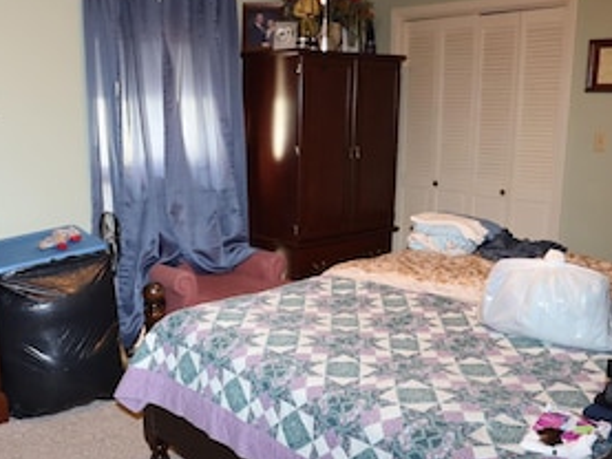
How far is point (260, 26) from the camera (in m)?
4.54
